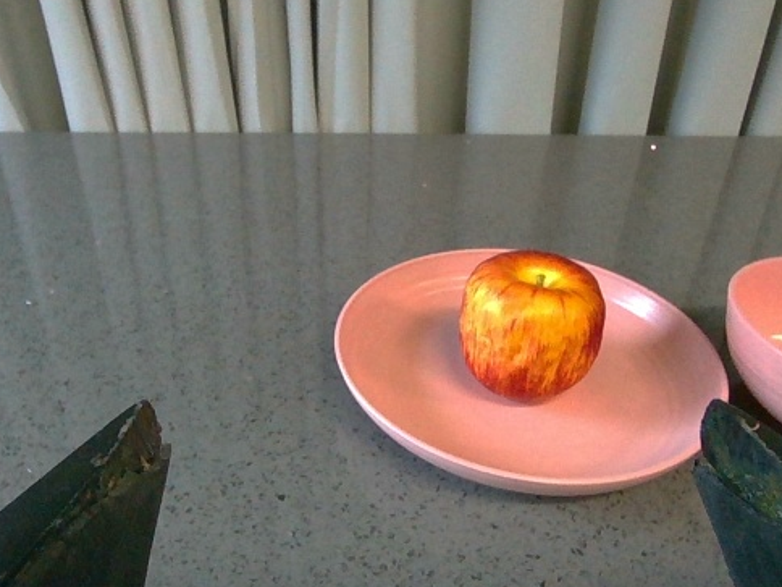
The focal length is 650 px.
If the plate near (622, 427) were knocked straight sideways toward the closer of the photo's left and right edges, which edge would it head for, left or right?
right

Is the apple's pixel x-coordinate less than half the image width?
no

